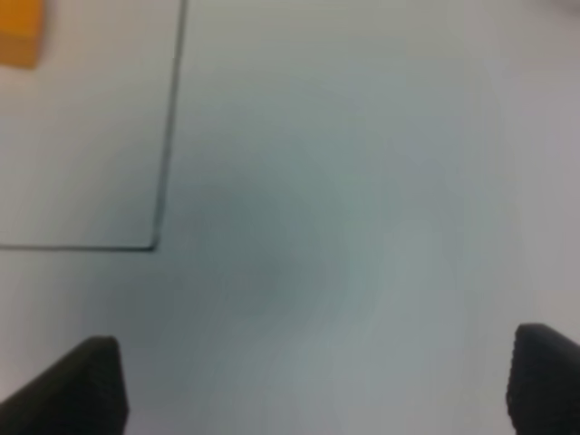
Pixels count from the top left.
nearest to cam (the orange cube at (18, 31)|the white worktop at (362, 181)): orange cube
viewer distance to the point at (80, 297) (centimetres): 29.0
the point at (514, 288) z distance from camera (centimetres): 40.4
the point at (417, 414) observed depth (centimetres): 35.9
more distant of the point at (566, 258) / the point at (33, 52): point at (566, 258)
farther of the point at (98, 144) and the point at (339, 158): point at (339, 158)
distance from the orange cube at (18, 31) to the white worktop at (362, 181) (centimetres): 21.4
